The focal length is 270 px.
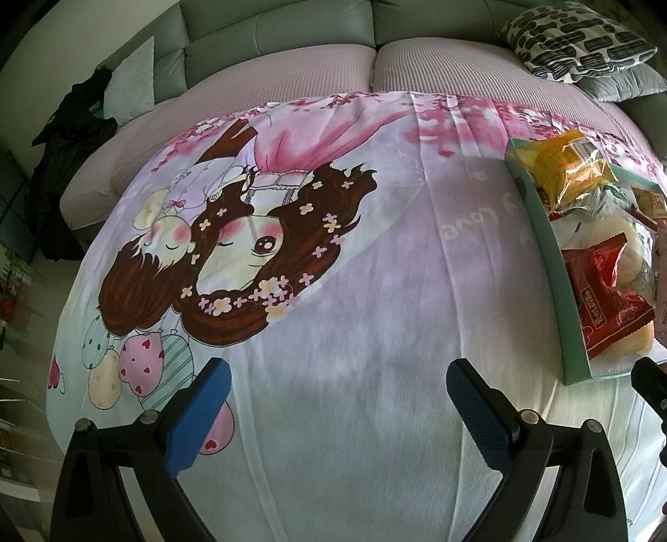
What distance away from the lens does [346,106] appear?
0.314 metres

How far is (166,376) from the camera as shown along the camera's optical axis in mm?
169

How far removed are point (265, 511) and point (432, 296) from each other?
6.93 inches

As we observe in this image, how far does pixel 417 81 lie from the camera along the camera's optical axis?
14.44 inches

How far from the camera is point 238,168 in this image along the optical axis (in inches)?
10.78

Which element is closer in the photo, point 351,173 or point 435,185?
point 435,185

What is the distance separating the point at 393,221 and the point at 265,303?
114mm

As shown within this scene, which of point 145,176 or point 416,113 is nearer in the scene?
point 416,113

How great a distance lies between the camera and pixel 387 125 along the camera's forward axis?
0.274 m

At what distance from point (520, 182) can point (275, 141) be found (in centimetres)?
26.8

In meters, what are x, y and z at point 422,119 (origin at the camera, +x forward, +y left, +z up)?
(0.271, -0.104, 0.181)

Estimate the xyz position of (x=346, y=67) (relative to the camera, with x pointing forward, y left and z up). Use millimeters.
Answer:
(485, -27, 468)

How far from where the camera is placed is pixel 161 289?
0.212m

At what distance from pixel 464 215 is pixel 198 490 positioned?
0.940 ft

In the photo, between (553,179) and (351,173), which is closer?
(553,179)

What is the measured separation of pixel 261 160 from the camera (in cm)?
27.5

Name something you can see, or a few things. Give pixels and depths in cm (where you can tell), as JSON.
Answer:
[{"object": "box", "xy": [552, 265], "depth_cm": 14.5}, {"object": "dark garment", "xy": [72, 159]}, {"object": "grey sofa", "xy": [276, 25]}, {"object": "red packet", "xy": [604, 300]}, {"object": "cartoon-print cloth", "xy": [338, 291], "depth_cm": 18.1}]

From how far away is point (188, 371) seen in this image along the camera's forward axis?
16.8cm
